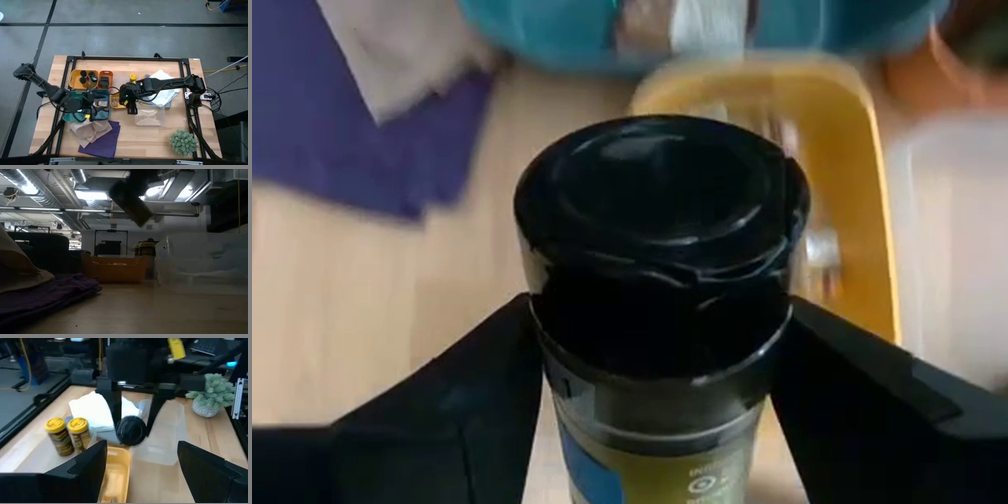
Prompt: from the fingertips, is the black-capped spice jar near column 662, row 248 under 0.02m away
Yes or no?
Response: no

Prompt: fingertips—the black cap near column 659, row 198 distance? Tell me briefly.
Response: From the end effector fingertips to the black cap near column 659, row 198 it is 0.037m.

